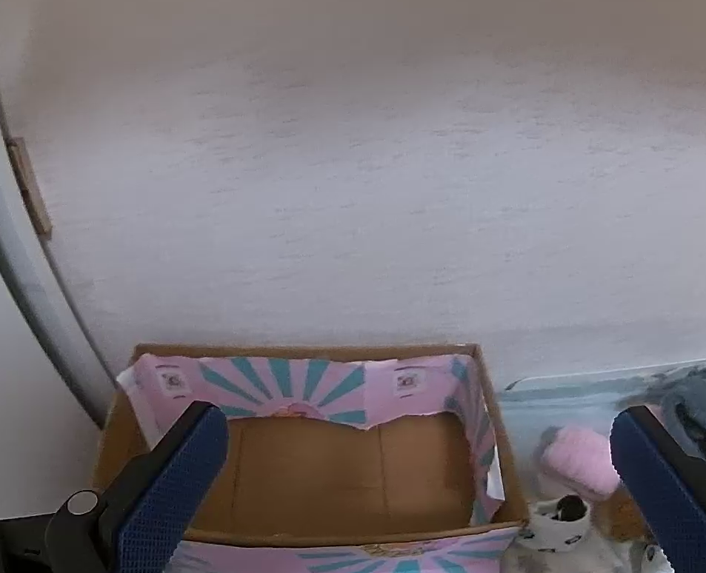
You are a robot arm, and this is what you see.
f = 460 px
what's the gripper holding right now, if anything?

Nothing, the jaws are spread apart and empty.

Along the viewing direction, how far away is the cardboard box seen at [347, 538]? A rough figure will do.

11 inches

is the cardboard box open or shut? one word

Open

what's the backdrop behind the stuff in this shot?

A plain, pale textured wall.

